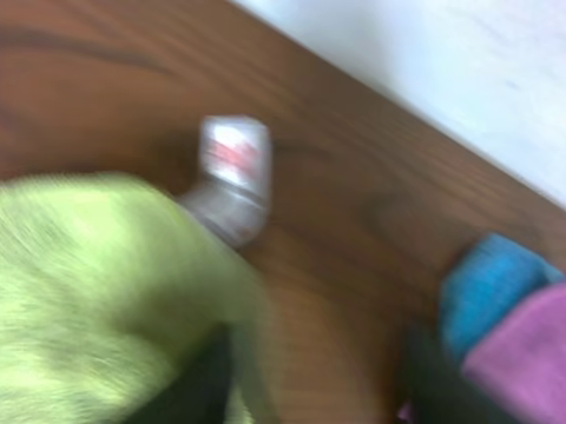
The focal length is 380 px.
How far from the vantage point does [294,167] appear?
0.26 meters

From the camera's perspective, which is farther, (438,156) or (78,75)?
(438,156)

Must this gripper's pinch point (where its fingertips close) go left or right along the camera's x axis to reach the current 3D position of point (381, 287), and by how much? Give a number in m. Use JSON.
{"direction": "right", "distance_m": 0.064}

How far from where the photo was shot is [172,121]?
226 mm

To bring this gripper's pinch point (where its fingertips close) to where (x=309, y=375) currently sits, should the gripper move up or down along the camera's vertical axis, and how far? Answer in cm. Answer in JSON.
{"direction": "down", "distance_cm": 7.0}

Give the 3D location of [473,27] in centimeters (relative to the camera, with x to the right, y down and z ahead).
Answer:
(12.3, -11.9, 23.5)

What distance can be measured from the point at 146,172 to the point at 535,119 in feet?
0.97

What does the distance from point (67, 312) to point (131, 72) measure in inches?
5.13

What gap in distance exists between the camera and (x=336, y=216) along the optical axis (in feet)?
0.87

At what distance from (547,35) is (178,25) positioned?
231 mm

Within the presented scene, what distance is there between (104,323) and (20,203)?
0.07 metres

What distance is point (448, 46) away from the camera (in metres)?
0.25

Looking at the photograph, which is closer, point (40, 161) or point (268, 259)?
point (40, 161)

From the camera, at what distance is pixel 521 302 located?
26.2 cm

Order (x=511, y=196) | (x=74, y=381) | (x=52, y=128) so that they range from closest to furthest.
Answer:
(x=74, y=381), (x=52, y=128), (x=511, y=196)

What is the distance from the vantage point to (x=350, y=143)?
0.28 m

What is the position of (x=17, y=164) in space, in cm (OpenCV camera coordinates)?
(-12.8, -2.3, 19.4)

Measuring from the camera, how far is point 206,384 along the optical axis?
8.7 cm

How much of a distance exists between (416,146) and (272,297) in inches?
6.65

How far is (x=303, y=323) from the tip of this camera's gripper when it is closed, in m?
0.16

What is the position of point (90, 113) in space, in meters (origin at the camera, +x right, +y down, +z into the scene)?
(-0.101, -0.052, 0.209)

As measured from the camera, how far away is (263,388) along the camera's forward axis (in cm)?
23.1

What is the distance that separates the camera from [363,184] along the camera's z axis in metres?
0.28

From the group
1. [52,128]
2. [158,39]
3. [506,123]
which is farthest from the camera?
[506,123]

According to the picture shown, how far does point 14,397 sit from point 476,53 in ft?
1.06

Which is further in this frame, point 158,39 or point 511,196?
point 511,196

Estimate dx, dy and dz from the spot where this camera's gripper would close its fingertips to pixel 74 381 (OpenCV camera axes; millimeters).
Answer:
(-102, 43, 87)
